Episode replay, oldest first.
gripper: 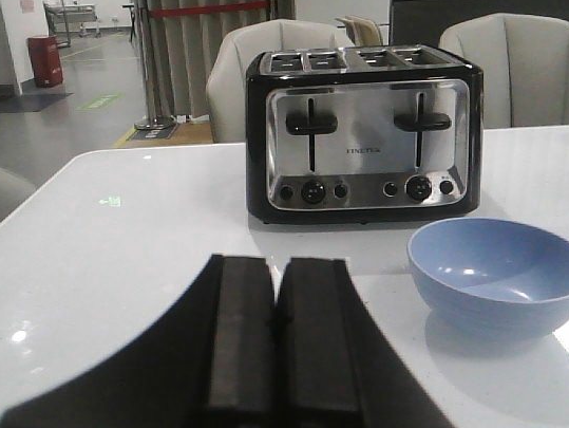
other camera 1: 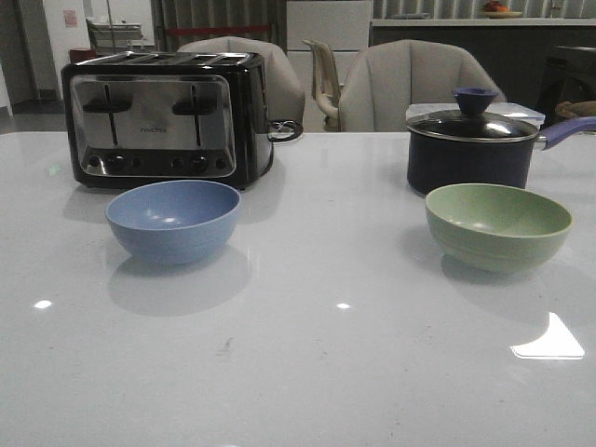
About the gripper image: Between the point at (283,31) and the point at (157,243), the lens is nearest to the point at (157,243).
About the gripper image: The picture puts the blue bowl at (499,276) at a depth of 46.7 cm.
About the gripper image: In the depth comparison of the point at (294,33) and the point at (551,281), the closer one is the point at (551,281).
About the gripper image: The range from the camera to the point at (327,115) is 54.9 cm.
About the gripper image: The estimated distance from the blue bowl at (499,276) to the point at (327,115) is 23.0 cm.
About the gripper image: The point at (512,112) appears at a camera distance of 150.3 cm.
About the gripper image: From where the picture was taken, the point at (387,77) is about 53.2 cm away.
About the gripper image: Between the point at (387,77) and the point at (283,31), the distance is 124.1 cm.
